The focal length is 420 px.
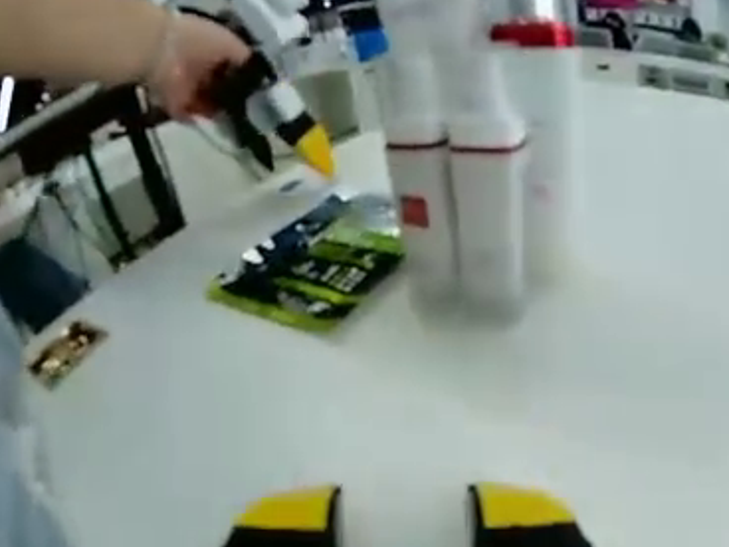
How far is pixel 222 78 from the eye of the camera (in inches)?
12.29

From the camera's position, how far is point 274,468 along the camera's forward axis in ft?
0.462

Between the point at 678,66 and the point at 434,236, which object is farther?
the point at 678,66

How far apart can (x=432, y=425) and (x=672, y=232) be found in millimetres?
209

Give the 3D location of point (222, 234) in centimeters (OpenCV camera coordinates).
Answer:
(-12.6, -3.5, 35.3)

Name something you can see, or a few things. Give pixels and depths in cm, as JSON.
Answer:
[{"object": "white tabletop", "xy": [722, 407], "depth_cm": 11.0}]

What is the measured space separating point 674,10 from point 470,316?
17.076 ft

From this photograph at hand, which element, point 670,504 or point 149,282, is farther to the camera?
point 149,282

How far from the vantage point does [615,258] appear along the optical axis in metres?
0.206

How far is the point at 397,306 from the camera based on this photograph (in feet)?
0.695

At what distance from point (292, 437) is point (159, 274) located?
0.743 feet

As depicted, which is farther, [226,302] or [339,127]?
[339,127]

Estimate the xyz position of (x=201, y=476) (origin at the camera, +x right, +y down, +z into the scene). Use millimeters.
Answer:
(-68, 79, 143)

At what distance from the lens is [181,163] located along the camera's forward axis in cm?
177.1

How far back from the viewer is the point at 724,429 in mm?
102

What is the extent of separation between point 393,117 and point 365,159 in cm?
30.3

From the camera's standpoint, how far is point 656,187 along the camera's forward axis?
276 millimetres

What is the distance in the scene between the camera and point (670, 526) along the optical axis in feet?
0.273
